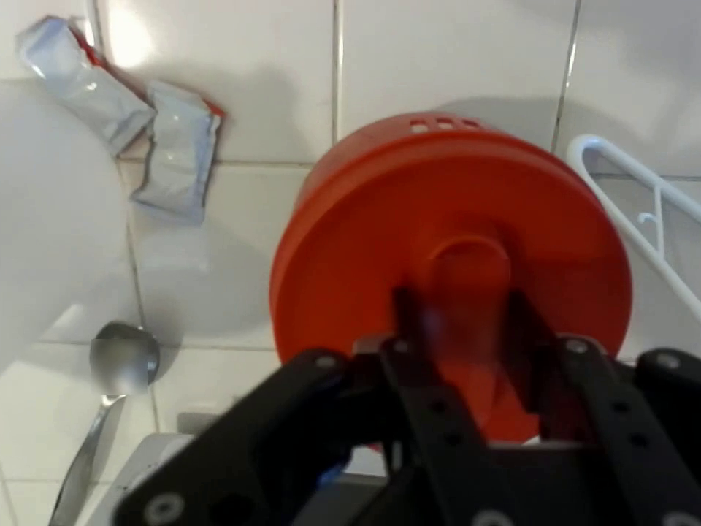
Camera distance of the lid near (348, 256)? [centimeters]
Roughly 15.7 cm.
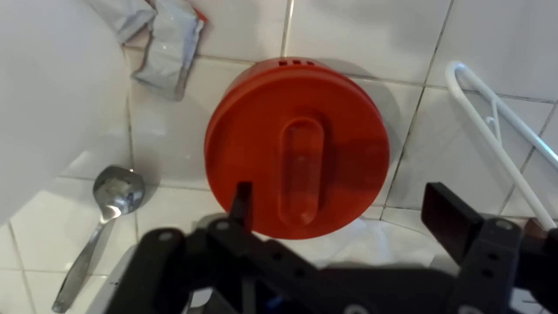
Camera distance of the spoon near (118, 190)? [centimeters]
Roughly 24.8 cm.
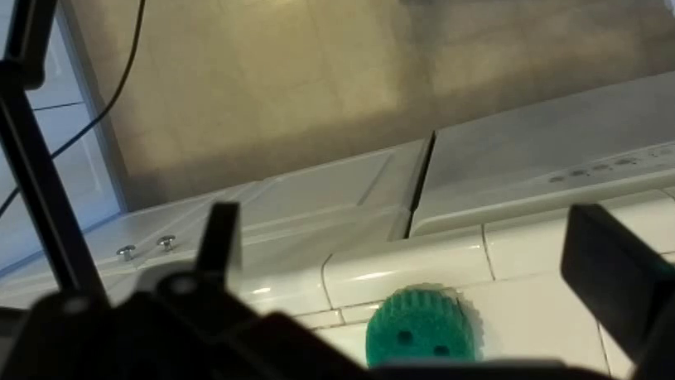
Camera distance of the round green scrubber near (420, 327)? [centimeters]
Roughly 56.0 cm.
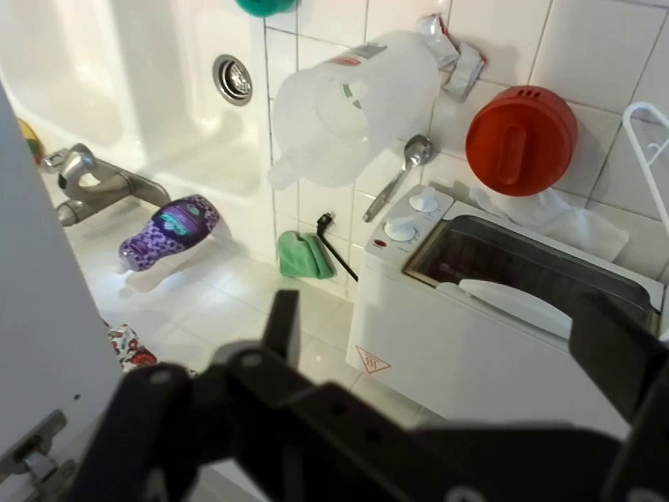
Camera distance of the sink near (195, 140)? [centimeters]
Roughly 121.6 cm.
